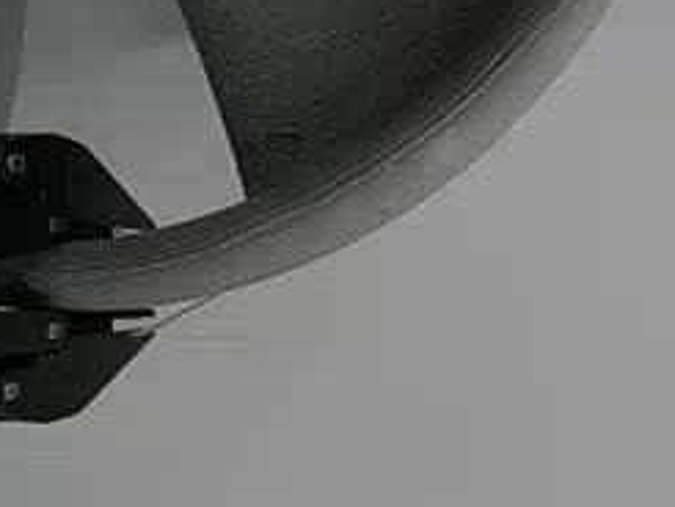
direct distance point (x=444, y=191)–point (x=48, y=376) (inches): 8
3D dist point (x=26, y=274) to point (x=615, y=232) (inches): 10
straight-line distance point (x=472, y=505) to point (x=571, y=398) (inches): 3
